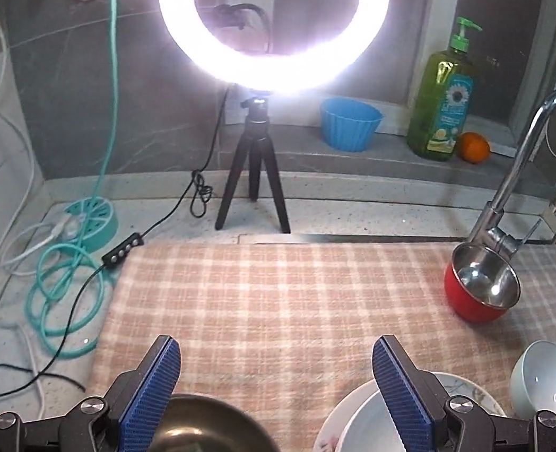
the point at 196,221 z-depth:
0.521 meters
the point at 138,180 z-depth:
0.538 meters
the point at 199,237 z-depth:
0.493 meters
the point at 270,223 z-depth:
0.529 meters
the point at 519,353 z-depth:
0.324 meters
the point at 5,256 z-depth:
0.384 meters
